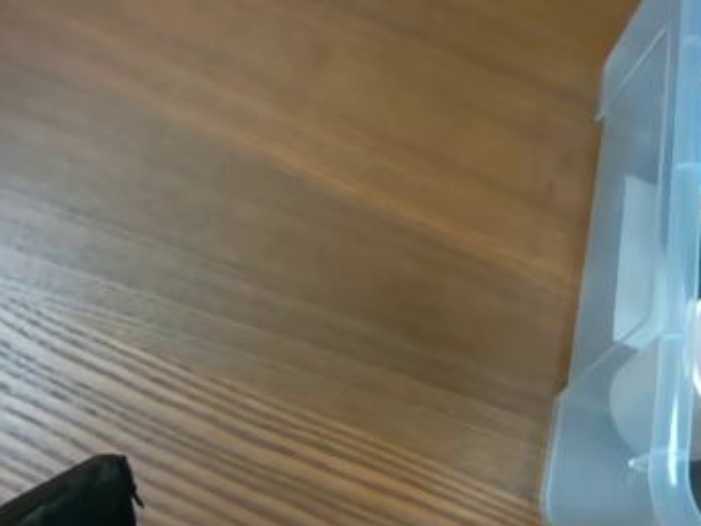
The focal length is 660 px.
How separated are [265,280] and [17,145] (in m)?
0.141

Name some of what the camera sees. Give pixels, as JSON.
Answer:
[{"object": "container", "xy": [630, 294]}]

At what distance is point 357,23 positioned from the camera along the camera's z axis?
1.438ft

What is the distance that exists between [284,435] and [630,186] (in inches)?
8.56

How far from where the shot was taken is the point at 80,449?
0.994ft

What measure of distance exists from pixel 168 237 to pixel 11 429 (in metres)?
0.108

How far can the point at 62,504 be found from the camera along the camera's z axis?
0.085 m

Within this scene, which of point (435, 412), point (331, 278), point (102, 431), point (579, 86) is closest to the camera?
point (102, 431)

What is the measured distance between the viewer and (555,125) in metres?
0.431

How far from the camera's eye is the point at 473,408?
33.7cm

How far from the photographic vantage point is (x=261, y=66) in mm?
409

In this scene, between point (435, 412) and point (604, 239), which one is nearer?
point (435, 412)

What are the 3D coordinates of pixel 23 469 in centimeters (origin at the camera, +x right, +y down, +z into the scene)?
(-13.3, 8.5, 29.7)

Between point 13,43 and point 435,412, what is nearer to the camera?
point 435,412

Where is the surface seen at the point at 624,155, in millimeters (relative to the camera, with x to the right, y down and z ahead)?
(158, -62, 361)

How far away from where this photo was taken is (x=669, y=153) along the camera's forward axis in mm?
264

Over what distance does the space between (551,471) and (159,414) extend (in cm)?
18.8

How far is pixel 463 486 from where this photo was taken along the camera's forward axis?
1.048 feet
